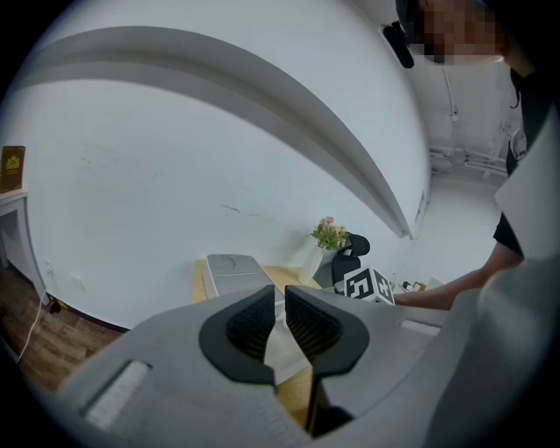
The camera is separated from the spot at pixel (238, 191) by 53.1 centimetres.
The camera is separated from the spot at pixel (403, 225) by 165.9 centimetres.
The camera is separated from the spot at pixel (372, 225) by 118.3 centimetres.
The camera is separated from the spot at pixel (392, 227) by 154.9 centimetres.
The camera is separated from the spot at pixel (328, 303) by 6.8 centimetres.
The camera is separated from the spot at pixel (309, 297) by 8.0 centimetres.
